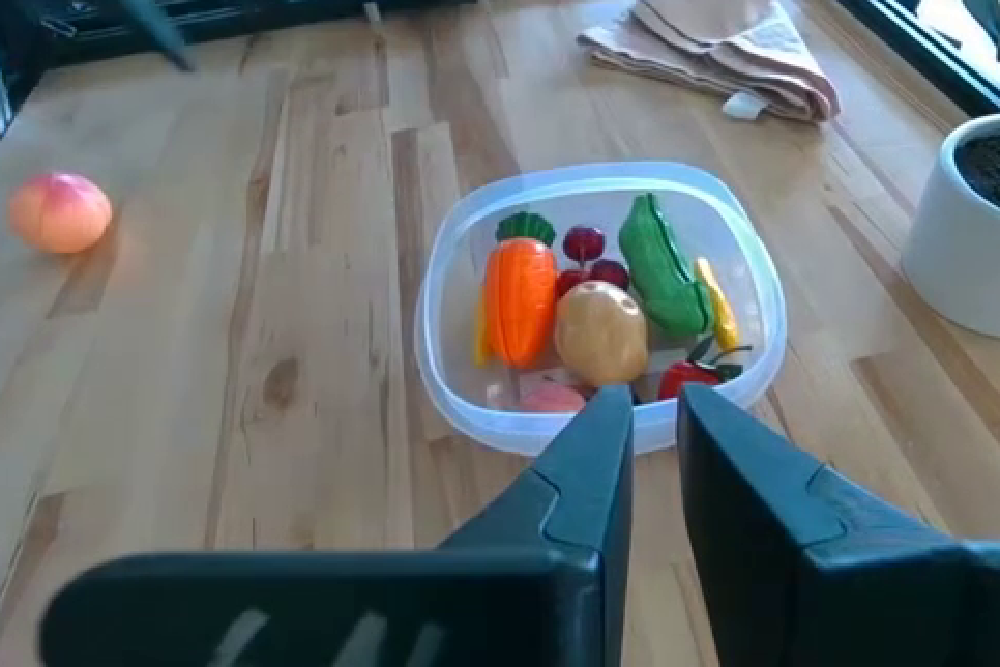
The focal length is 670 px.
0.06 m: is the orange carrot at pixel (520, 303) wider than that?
Nope.

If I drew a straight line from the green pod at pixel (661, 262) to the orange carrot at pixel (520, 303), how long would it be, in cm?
About 7.7 cm.

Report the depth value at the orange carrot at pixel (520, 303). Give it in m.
About 0.353 m.

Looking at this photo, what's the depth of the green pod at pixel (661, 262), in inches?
About 14.0 in.

